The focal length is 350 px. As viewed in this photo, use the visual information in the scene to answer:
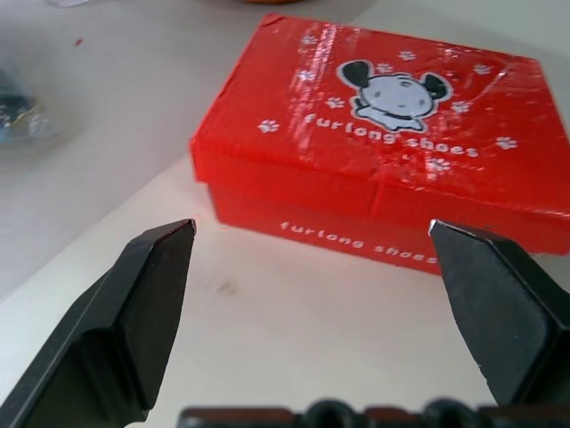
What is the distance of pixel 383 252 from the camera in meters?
0.21

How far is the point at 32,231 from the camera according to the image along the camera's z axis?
0.22 meters

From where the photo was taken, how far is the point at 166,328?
0.08 m

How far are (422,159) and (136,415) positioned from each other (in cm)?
15.6

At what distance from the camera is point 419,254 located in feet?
0.66

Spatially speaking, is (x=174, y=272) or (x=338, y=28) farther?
(x=338, y=28)

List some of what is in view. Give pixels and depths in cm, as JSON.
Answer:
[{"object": "shoebox", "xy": [383, 152], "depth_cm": 17.3}]

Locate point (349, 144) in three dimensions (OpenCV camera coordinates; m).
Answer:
(0.032, -0.036, 0.176)

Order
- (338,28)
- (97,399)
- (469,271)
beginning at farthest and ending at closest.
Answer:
(338,28), (469,271), (97,399)

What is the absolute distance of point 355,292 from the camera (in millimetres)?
203

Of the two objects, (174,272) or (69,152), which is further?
(69,152)

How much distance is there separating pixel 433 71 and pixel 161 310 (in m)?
0.21

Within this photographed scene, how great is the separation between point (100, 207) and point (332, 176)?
6.15 inches

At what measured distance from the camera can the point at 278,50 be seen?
0.23 m

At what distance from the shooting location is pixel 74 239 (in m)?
0.22

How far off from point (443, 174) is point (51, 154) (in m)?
0.26

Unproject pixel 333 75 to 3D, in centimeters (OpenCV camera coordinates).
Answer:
(2.9, -8.4, 21.1)

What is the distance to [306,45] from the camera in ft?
0.75
